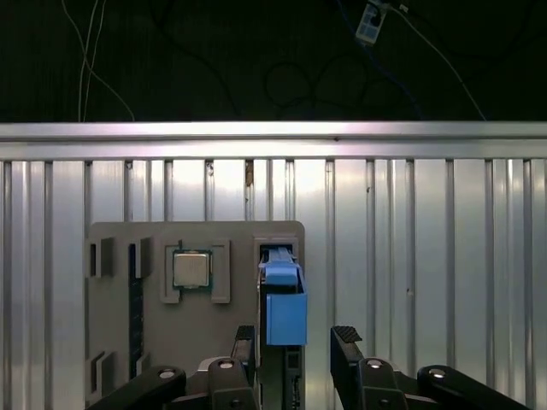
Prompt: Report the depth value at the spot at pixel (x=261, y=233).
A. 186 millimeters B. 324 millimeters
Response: B

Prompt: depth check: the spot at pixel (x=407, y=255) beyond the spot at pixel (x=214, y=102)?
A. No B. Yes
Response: A

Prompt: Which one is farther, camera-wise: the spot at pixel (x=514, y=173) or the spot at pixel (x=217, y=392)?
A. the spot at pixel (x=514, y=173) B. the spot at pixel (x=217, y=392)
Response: A

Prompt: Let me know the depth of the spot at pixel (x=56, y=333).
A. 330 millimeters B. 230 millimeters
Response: A

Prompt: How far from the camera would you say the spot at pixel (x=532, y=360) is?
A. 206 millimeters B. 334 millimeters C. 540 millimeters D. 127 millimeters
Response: B

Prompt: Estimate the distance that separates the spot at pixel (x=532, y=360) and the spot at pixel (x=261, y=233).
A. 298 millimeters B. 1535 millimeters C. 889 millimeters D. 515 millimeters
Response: A

